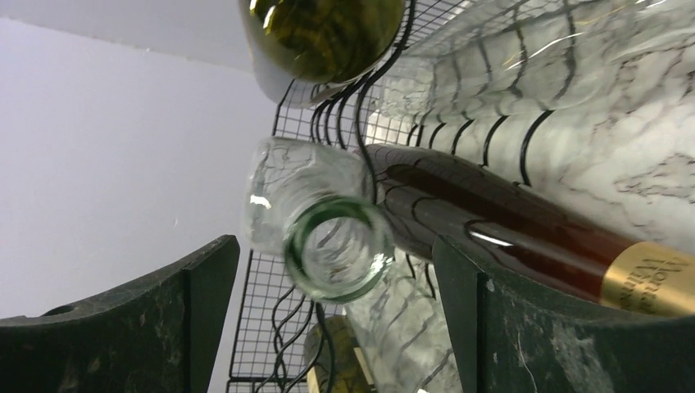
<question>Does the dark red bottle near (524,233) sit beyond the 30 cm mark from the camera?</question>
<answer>No</answer>
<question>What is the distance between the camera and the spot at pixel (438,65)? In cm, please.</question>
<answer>Maybe 33.4 cm.</answer>
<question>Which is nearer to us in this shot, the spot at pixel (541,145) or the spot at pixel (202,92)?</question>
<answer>That would be the spot at pixel (541,145).</answer>
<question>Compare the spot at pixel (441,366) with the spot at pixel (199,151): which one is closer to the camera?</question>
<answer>The spot at pixel (441,366), I think.</answer>
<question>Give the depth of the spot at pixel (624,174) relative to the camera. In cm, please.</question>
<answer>That's 16.3 cm.</answer>
